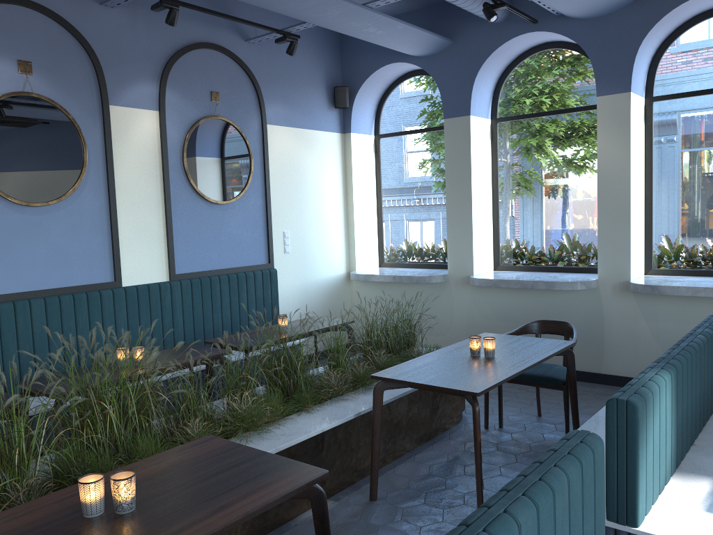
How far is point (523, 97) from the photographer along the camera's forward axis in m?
6.61

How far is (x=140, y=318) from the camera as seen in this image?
5.35 m

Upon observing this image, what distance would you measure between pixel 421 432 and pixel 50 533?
296 centimetres

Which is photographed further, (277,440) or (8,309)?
(8,309)

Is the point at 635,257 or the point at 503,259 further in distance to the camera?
the point at 503,259

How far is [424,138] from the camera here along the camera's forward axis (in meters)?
7.42

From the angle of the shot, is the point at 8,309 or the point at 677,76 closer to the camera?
the point at 8,309

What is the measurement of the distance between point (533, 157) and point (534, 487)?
5.45 metres

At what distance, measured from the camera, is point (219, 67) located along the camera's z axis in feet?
19.8

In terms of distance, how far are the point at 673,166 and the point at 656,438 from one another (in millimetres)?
4021

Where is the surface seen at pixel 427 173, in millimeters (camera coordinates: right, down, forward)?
(851, -1136, 7436)

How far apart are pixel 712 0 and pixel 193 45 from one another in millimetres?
4577

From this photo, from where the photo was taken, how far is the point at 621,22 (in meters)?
5.47

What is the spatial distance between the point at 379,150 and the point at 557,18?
2.71 m

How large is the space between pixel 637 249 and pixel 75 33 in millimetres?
5214

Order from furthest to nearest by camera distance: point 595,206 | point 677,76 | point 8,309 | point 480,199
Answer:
1. point 480,199
2. point 595,206
3. point 677,76
4. point 8,309

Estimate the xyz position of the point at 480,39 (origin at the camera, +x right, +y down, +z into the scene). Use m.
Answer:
(1.27, -2.33, 6.32)

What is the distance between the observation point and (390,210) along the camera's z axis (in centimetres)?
783

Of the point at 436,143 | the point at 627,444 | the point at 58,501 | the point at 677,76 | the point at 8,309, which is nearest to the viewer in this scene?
the point at 58,501

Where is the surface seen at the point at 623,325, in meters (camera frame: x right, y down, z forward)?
(2.46, 0.54, 5.69)

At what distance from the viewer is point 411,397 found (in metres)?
4.34

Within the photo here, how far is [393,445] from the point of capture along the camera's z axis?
165 inches

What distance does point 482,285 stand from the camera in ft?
20.4
